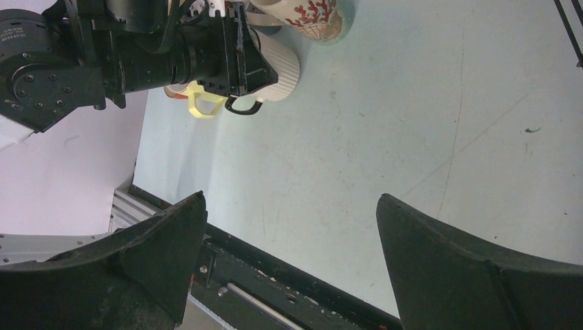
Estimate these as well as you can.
side shift to align with the floral-printed cup seen at (320, 18)	3.6cm right.
forward fingertip travel left to the floral-printed cup seen at (320, 18)	29.1cm.
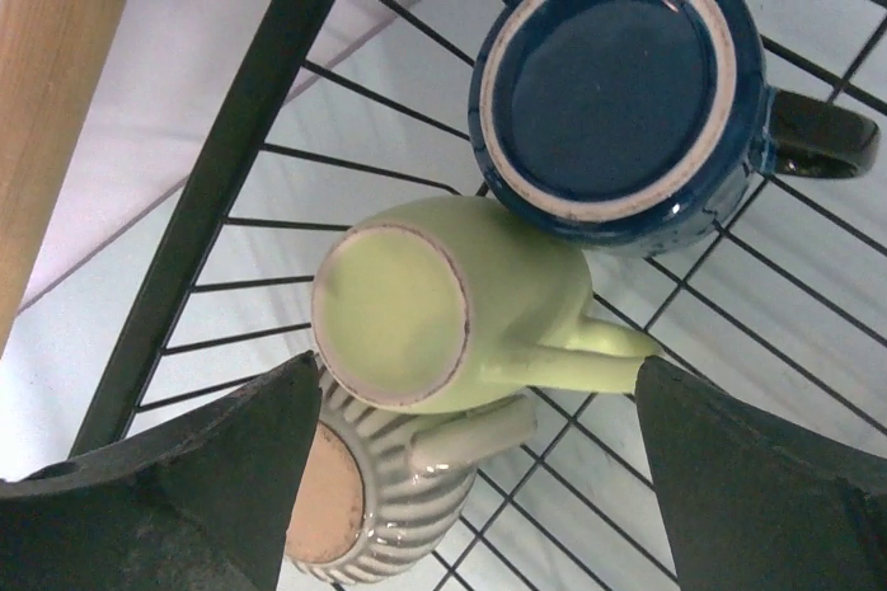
side shift to align with the wooden handle seen at (52, 34)	8.6cm left.
forward fingertip travel left to the pale yellow-green cup seen at (453, 292)	1.4cm.
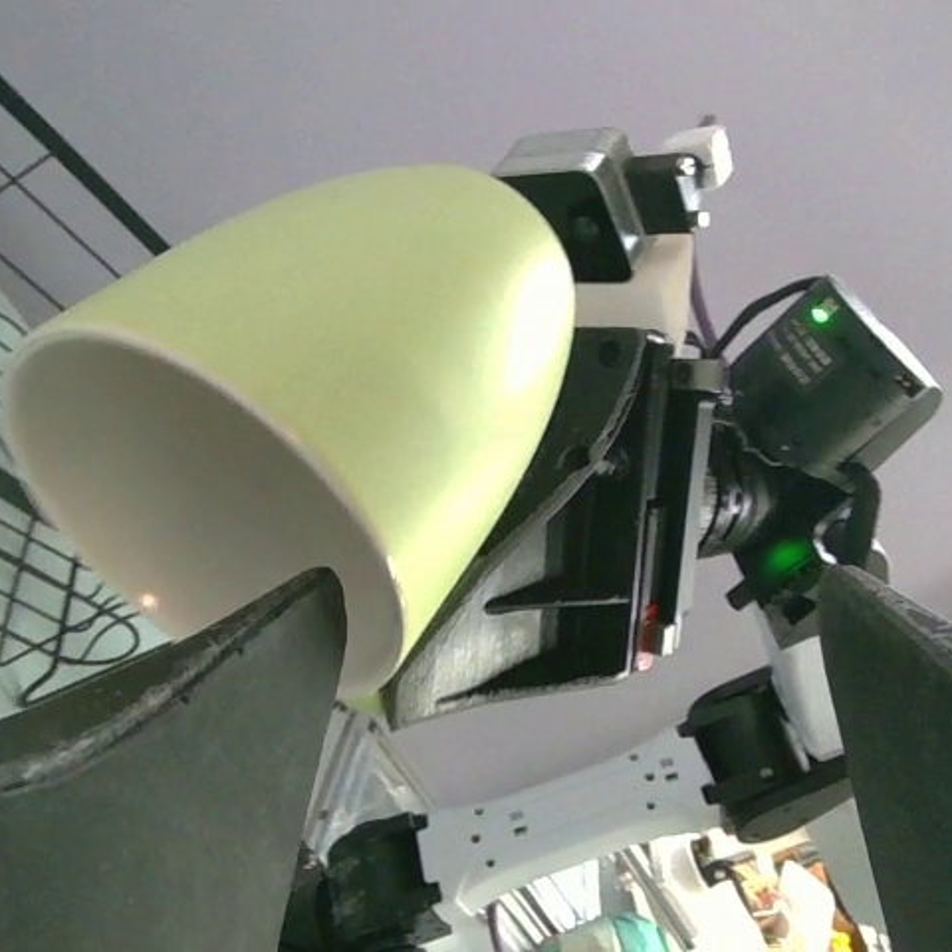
side shift to align with the pale yellow-green cup seen at (282, 405)	4.0cm left.
